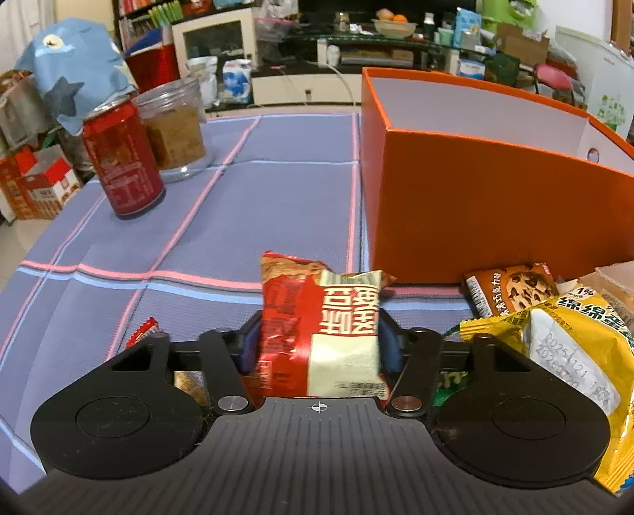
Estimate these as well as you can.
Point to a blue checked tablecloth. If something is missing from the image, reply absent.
(258, 206)
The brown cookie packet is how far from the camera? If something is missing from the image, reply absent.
About 0.150 metres
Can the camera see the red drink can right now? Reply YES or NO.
YES
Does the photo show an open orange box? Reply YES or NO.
YES
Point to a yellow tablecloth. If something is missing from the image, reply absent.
absent
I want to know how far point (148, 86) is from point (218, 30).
About 0.515 metres
